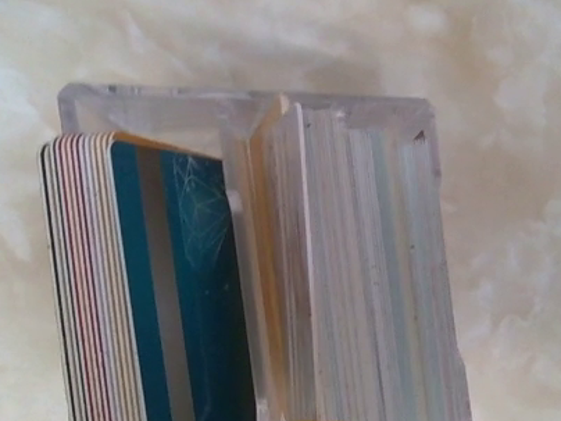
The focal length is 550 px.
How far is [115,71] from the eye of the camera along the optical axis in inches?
7.02

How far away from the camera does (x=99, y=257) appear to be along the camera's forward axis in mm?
109

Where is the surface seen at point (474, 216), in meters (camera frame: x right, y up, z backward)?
(0.078, -0.002, -0.216)

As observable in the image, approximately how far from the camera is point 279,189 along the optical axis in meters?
0.129

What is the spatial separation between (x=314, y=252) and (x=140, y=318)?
0.129 ft

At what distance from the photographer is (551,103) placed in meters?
0.234

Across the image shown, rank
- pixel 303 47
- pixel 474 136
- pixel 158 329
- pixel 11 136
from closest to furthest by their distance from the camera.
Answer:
1. pixel 158 329
2. pixel 11 136
3. pixel 303 47
4. pixel 474 136

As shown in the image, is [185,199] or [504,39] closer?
[185,199]

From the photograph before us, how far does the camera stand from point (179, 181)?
123mm

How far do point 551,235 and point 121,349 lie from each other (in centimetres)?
19.1

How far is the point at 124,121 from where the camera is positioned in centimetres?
17.6

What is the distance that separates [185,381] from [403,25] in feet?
0.529

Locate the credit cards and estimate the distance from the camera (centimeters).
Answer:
[172, 309], 11.6 centimeters

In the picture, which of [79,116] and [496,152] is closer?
[79,116]

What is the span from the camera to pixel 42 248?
167mm

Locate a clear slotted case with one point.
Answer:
(360, 281)

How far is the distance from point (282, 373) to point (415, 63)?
139 millimetres

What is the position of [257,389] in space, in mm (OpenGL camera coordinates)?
(-5, -43, -129)

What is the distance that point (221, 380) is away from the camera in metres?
0.121
